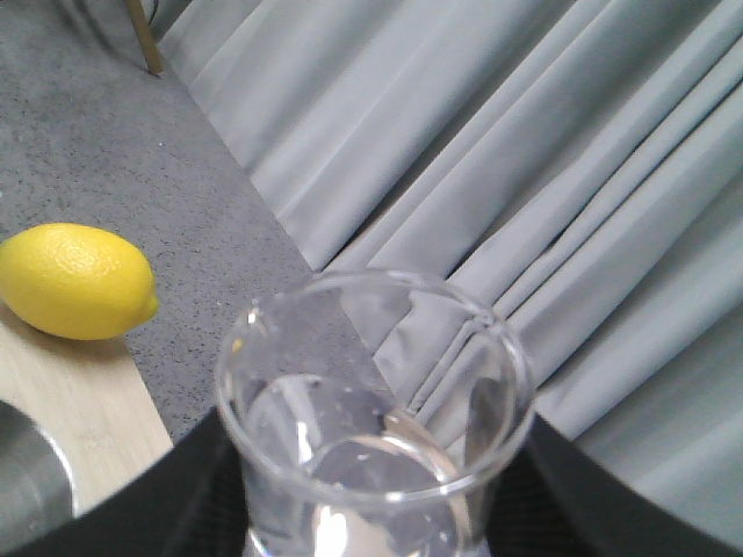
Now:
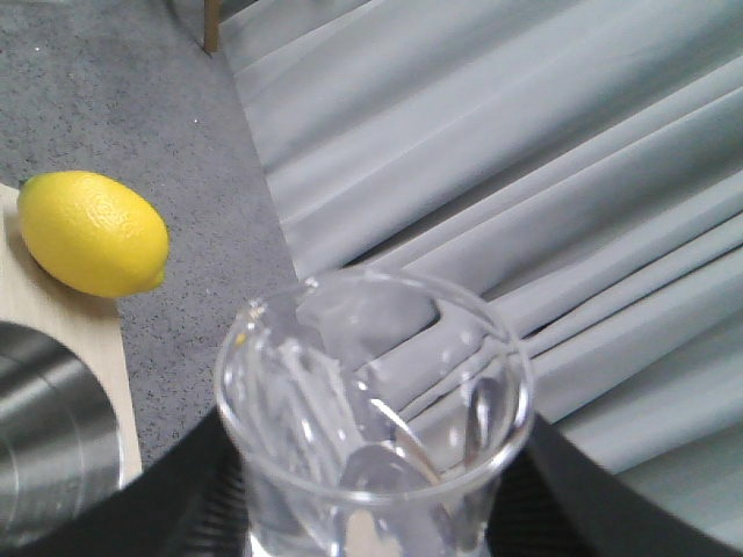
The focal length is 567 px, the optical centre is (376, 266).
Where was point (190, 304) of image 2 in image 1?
[205, 321]
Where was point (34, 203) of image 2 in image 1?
[4, 269]
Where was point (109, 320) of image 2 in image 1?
[121, 359]
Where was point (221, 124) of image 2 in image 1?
[188, 140]
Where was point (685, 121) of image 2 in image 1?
out of view
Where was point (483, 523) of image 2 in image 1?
moved
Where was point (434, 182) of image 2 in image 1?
[410, 127]
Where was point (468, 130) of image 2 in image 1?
[427, 64]
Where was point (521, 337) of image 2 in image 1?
[540, 252]
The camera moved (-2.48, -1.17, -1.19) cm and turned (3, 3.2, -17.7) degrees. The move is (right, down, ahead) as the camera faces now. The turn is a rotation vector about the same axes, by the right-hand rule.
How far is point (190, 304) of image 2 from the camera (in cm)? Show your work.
Same point in image 1: (205, 321)
Lens distortion: small
Corrected for the turn = (205, 321) rotated by (-3, -3.2, 17.7) degrees = (156, 291)
Disparity in x = 156 - 190 = -34 px
Pixels from centre = 156 - 376 = -220 px
Depth = (focal length · move right - pixels from centre · move ahead) / disparity = (567 · (-2.48) - (-220) · (-1.19)) / (-34) = (-1406.16 - 261.8) / (-34) = -1667.96 / (-34) = 49.1 cm
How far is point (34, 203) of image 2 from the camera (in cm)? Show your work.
Same point in image 1: (4, 269)
Lens distortion: small
Corrected for the turn = (4, 269) rotated by (-3, -3.2, 17.7) degrees = (-28, 177)
Disparity in x = -28 - 34 = -62 px
Pixels from centre = -28 - 376 = -404 px
Depth = (focal length · move right - pixels from centre · move ahead) / disparity = (567 · (-2.48) - (-404) · (-1.19)) / (-62) = (-1406.16 - 480.76) / (-62) = -1886.92 / (-62) = 30.4 cm
